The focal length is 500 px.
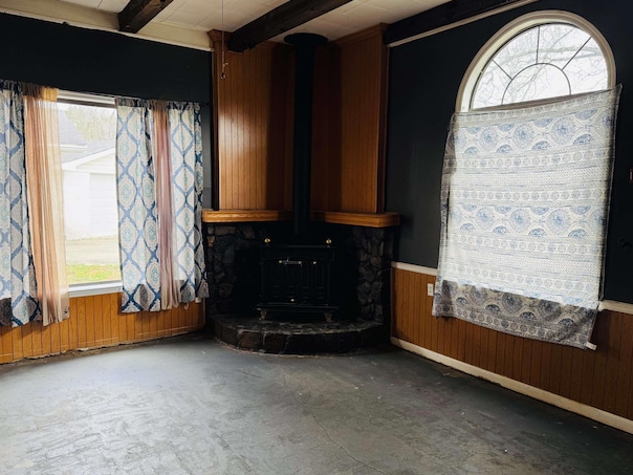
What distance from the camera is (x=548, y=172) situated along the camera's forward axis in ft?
11.4

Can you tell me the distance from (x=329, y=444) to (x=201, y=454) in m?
0.73

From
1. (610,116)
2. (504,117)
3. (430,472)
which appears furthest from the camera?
(504,117)

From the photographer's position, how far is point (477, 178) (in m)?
3.96

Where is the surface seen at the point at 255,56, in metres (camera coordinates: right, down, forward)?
(-0.61, -1.82, 5.06)

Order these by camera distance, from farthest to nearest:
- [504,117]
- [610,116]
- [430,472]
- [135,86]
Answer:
[135,86] → [504,117] → [610,116] → [430,472]

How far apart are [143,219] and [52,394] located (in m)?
1.69

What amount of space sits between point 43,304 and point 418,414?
309 cm

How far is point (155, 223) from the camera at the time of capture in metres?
4.68

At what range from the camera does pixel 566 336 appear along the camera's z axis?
3385mm

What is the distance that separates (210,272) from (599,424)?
352 centimetres

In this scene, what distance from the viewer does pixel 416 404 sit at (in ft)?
11.5

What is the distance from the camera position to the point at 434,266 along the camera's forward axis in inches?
172

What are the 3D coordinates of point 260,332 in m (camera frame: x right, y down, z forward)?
(-0.50, 0.85, 4.47)

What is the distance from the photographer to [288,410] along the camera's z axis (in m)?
3.35

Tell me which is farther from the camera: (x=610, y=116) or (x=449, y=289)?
(x=449, y=289)

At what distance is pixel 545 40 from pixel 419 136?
49.0 inches

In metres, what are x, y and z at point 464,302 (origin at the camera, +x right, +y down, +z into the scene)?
(1.20, 0.52, 4.06)

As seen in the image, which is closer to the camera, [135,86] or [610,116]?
[610,116]

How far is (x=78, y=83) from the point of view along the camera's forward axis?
425 cm

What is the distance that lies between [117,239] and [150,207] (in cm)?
42

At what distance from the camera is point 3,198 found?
156 inches

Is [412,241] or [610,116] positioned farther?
[412,241]
